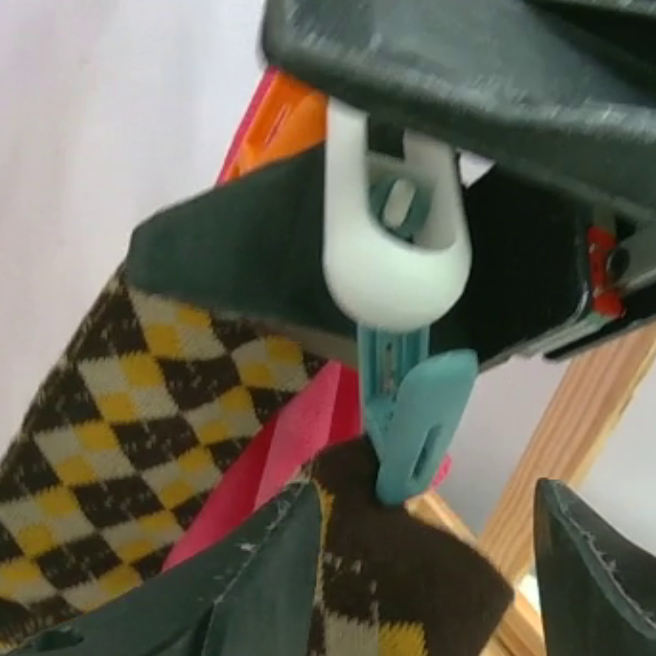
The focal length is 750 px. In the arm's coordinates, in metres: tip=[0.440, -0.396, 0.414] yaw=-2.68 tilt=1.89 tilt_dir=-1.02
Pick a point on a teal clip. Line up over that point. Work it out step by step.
Teal clip: at (415, 392)
Spot straight below the gripper: (423, 500)
Offset right in the picture: about -0.007 m
Offset up in the picture: about 0.013 m
Picture right, in the arm's axes = (cos(yaw), sin(yaw)) = (cos(-2.68), sin(-2.68)) = (-0.895, -0.445)
Picture up, in the arm's axes = (-sin(yaw), cos(yaw)) = (0.445, -0.895)
Move = offset right * picture right + offset up * picture up = -0.007 * (-0.895, -0.445) + 0.013 * (0.445, -0.895) = (0.012, -0.009) m
Goal = tip + move = (0.440, -0.396) + (0.012, -0.009) = (0.452, -0.405) m
Distance to move = sqrt(0.012^2 + (-0.009)^2) = 0.015 m
Already lined up (within 0.02 m)? 0.015 < 0.02, so yes
